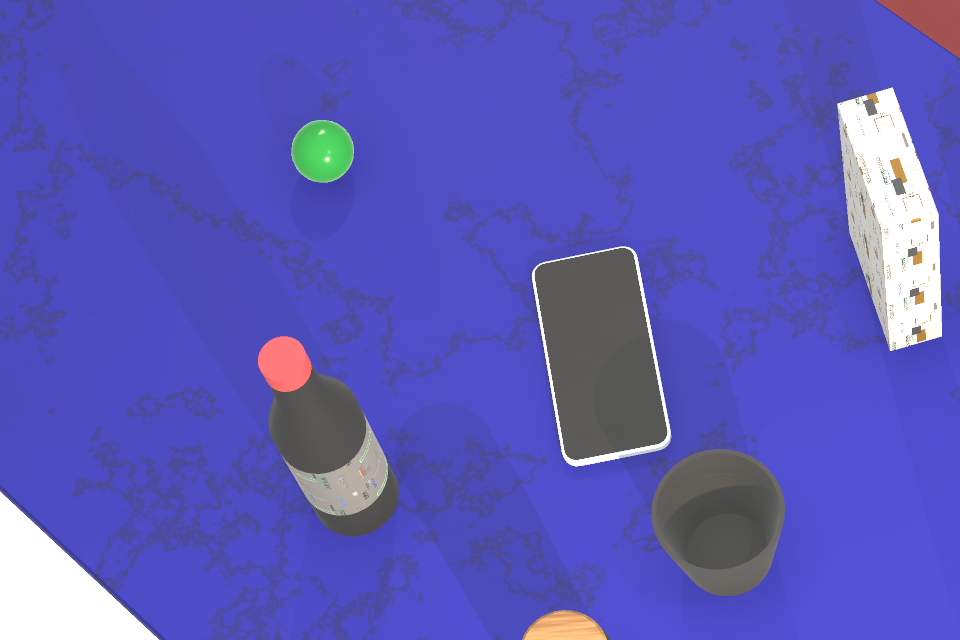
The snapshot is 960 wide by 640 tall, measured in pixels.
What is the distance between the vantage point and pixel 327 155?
79.52 inches

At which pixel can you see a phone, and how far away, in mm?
(600, 356), 1954 mm

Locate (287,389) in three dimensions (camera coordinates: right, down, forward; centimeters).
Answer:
(-11.9, 4.3, 174.7)

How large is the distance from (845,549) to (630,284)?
0.802ft

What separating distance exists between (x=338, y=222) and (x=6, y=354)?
257 millimetres

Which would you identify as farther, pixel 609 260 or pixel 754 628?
pixel 609 260

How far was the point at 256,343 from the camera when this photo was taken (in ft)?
6.594

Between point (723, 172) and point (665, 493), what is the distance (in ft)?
0.925

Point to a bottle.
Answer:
(327, 442)

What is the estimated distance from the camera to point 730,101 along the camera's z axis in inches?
79.97

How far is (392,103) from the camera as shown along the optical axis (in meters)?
2.076

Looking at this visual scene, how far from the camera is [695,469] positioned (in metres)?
1.845

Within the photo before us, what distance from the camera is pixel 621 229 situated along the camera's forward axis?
2.002m

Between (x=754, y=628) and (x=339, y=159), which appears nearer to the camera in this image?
(x=754, y=628)

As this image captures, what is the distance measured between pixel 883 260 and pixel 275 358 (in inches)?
15.47

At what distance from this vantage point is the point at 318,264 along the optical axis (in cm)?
202.9

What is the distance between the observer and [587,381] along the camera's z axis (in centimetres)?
194.7

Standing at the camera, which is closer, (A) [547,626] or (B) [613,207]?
(A) [547,626]

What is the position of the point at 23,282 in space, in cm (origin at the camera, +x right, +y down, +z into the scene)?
(-33.2, -2.7, 206.1)
